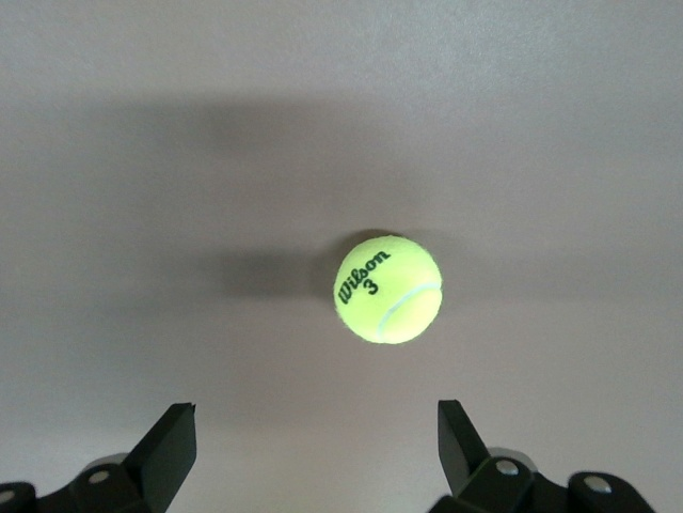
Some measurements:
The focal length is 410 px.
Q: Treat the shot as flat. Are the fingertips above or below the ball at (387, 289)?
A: below
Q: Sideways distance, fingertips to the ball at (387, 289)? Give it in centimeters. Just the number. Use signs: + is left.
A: -3.6
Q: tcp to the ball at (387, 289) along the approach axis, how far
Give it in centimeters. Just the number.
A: 7.3
